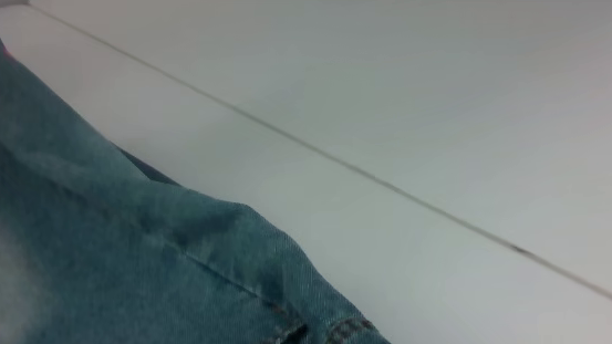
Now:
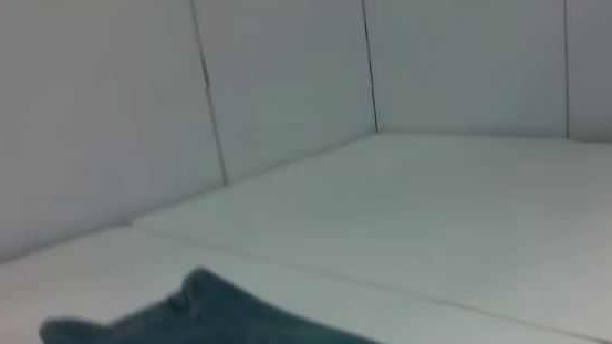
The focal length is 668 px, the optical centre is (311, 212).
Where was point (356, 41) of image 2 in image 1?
out of view
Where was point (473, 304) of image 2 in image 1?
[387, 178]
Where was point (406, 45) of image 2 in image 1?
out of view
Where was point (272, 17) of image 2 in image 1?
out of view
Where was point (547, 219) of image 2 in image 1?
[495, 54]
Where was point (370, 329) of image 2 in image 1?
[269, 204]
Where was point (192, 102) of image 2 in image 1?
out of view
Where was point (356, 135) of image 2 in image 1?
out of view
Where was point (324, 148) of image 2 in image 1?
out of view
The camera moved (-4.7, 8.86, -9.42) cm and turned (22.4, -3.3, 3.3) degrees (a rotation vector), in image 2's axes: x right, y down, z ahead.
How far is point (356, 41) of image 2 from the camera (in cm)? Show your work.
Same point in image 1: out of view, so can't triangulate
Depth by eye ≈ 124.9 cm
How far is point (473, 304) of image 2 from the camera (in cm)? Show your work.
Same point in image 1: (387, 178)
Lens distortion: small
With the camera's turn undone = (387, 178) rotated by (-22.4, 3.3, -3.3) degrees = (438, 443)
Parallax in y = 443 − 304 = 139 px
Pixels from centre = 443 − 212 = 231 px
Depth = (focal length × move down − pixels from centre × move ahead) ÷ parallax = (668 × 8.86 − 231 × (-9.42)) ÷ 139 = (5918.48 − (-2176.02)) ÷ 139 = 8094.5 ÷ 139 = 58.2 cm
